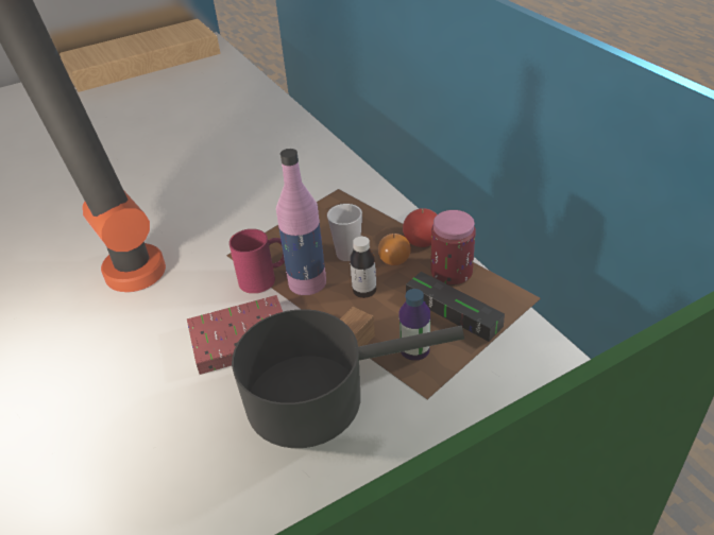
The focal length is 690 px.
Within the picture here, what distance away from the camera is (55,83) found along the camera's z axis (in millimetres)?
1114

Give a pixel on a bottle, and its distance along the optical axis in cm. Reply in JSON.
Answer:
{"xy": [300, 230], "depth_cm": 124.8}

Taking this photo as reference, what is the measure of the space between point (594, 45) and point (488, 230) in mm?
636

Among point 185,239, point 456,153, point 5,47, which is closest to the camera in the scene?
point 5,47

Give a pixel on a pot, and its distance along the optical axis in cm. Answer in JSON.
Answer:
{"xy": [307, 372], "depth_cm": 119.9}

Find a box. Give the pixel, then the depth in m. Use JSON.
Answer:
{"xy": [458, 307], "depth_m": 1.250}

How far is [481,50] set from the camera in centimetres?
153.0

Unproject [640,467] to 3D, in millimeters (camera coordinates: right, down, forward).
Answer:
(409, 289, 984)

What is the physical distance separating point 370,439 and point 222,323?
364 mm

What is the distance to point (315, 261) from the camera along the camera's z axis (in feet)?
4.288

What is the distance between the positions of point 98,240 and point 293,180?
22.56 inches

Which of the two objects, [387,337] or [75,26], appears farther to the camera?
[75,26]

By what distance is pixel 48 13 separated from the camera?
2111mm

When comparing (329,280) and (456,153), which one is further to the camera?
(456,153)

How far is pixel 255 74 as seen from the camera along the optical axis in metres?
2.125

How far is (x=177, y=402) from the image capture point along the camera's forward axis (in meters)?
1.171

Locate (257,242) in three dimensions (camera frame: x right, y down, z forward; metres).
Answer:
(-0.198, -0.050, 1.369)

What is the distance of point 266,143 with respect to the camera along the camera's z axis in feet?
5.925

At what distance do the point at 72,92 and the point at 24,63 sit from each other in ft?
0.290

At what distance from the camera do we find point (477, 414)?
3.653 feet
